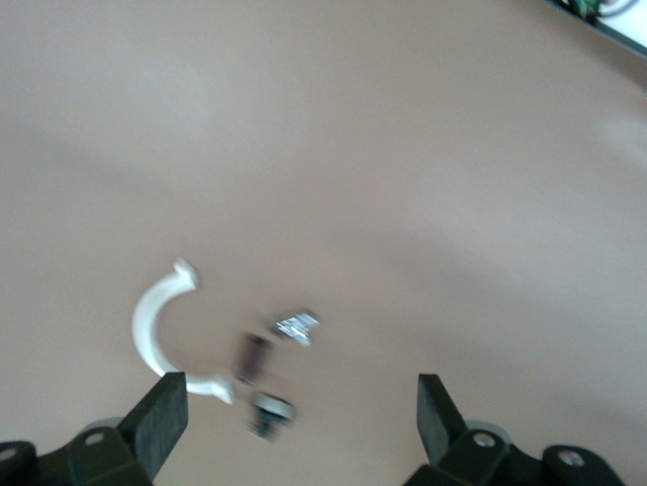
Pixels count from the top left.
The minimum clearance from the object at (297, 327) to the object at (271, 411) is 3.4 inches.
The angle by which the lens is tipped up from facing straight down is 10°.
